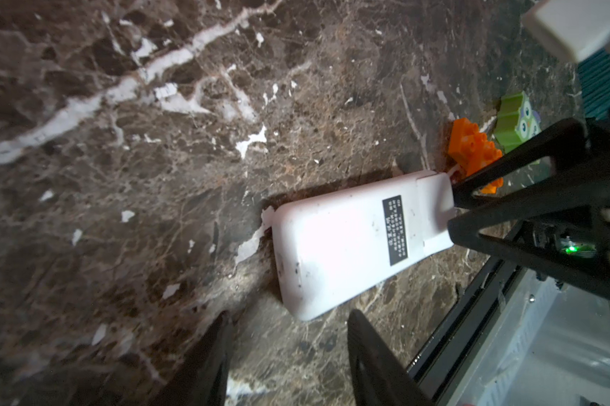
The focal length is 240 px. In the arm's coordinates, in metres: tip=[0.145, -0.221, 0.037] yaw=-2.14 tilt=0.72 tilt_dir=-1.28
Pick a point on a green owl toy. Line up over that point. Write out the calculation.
Green owl toy: at (516, 123)
Spot straight below the gripper: (256, 298)
Gap right in the picture: about 0.267 m
Gap up in the picture: about 0.116 m
Picture right, in the arm's axes = (cos(yaw), sin(yaw)) = (cos(-2.14), sin(-2.14)) = (-0.539, -0.842)
Picture up, in the arm's axes = (-sin(yaw), cos(yaw)) = (0.842, -0.539)
Move = gap right * picture right + gap up * picture up = 0.267 * (-0.539, -0.842) + 0.116 * (0.842, -0.539) = (-0.046, -0.287) m
Target = tip + move = (0.145, -0.221) + (-0.046, -0.287) = (0.099, -0.508) m
Length of the move = sqrt((-0.046)^2 + (-0.287)^2) = 0.291 m
Lined up before the move (within 0.02 m)? 0.291 >= 0.02, so no
